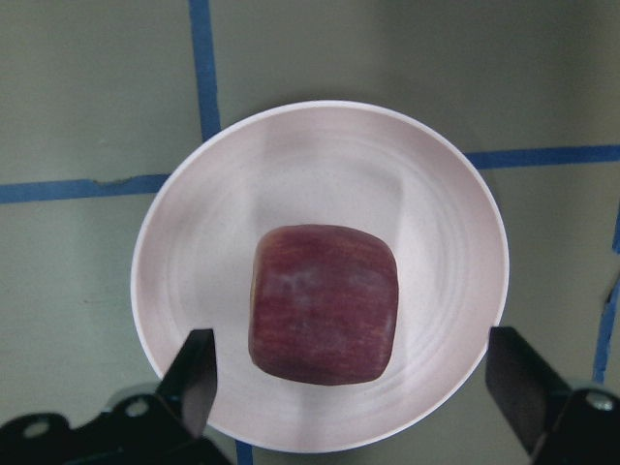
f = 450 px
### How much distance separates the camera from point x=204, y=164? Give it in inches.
About 8.6in from the camera.

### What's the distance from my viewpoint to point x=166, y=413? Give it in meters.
0.099m from the camera.

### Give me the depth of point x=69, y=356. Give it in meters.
Point x=69, y=356 sits about 0.259m away.

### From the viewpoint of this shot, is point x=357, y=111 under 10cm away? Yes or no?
No.

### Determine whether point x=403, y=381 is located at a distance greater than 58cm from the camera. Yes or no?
No.

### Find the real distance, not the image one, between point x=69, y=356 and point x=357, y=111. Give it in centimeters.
Somewhere around 21.1cm.

